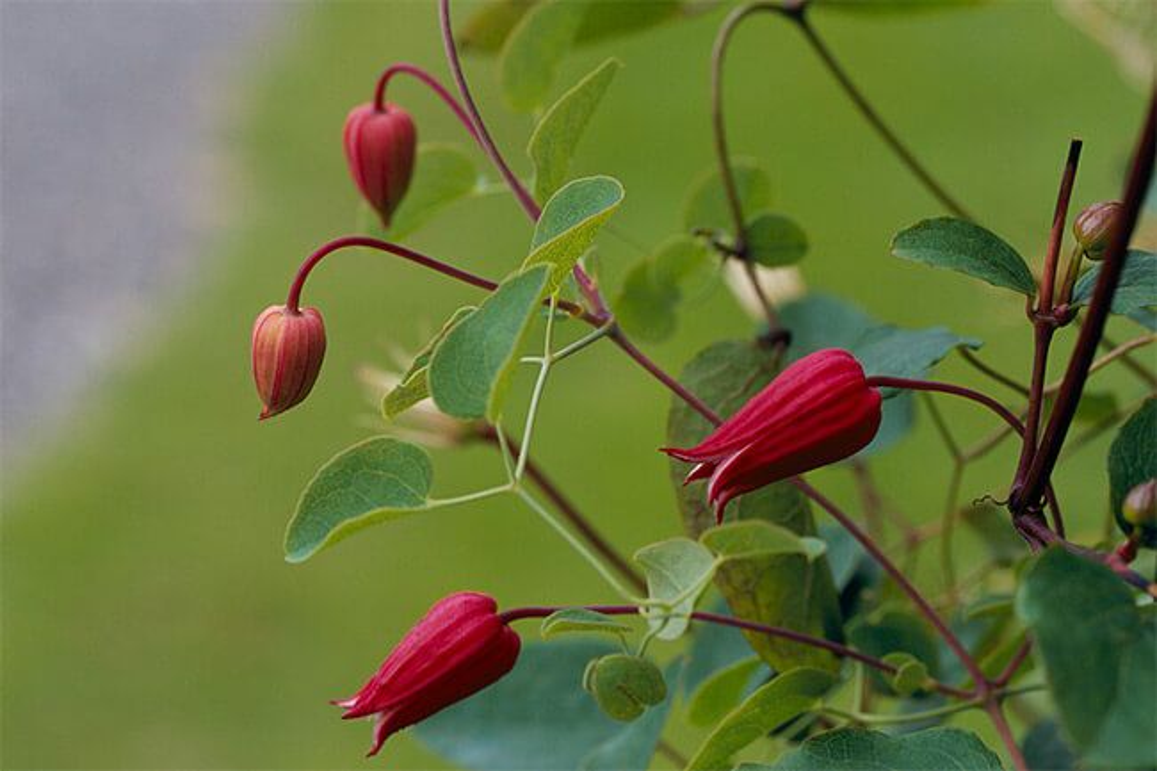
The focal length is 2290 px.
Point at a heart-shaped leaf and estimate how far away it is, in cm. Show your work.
Pixel: (358, 494)
Opposite edges: (285, 540), (424, 453)
Span in pixels = sqrt((424 - 285)**2 + (540 - 453)**2) = 164 px
Actual span ~ 3.8 cm
Distance from the camera = focal length * actual span / span in pixels = 2290 * 3.8 / 164 = 53.1 cm
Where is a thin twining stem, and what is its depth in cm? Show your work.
Pixel: (737, 624)
Opposite edges: (502, 613), (972, 695)
Span in pixels = sqrt((972 - 502)**2 + (695 - 613)**2) = 477 px
Actual span ~ 11.3 cm
Distance from the camera = focal length * actual span / span in pixels = 2290 * 11.3 / 477 = 54.2 cm
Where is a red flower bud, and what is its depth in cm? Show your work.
Pixel: (787, 428)
Opposite edges: (687, 481), (865, 383)
Span in pixels = sqrt((865 - 687)**2 + (481 - 383)**2) = 203 px
Actual span ~ 4.6 cm
Distance from the camera = focal length * actual span / span in pixels = 2290 * 4.6 / 203 = 51.9 cm
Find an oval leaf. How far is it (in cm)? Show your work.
Pixel: (485, 349)
Opposite edges: (447, 413), (536, 267)
Span in pixels = sqrt((536 - 447)**2 + (413 - 267)**2) = 171 px
Actual span ~ 3.8 cm
Distance from the camera = focal length * actual span / span in pixels = 2290 * 3.8 / 171 = 50.9 cm
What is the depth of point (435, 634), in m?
0.524
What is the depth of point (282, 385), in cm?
56.9
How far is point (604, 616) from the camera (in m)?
0.521
